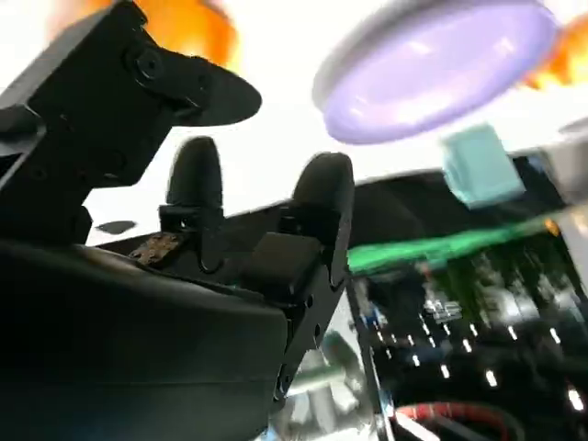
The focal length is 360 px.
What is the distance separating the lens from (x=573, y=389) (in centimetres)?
348.4

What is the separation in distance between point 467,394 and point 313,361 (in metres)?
3.513

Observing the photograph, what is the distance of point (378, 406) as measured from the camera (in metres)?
0.908

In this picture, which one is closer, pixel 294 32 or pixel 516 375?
pixel 294 32

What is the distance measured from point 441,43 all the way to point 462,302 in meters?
4.078

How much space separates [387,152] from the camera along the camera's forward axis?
1.657 ft

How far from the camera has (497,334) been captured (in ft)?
12.928

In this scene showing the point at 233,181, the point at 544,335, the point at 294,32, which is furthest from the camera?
the point at 544,335

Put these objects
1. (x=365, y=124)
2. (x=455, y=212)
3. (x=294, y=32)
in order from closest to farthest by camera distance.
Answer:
(x=294, y=32) < (x=365, y=124) < (x=455, y=212)

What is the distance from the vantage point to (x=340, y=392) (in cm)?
153.5

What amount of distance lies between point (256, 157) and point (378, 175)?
10.28 inches

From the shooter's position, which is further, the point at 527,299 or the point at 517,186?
the point at 527,299

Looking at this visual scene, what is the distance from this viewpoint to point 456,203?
1.008 m

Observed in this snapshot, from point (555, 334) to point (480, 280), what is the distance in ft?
2.831

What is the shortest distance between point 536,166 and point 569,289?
10.815 ft

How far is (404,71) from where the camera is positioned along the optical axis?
0.309 meters

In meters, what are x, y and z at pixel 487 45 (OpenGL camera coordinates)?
(0.164, 0.152, -0.303)

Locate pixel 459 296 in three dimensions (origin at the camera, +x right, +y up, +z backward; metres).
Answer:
(1.785, -0.781, -3.869)

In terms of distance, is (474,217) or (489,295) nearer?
(474,217)

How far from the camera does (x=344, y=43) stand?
0.258 meters

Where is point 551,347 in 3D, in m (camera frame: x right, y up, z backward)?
(2.633, -1.269, -3.646)

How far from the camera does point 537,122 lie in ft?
1.800

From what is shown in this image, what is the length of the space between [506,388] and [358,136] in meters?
4.516
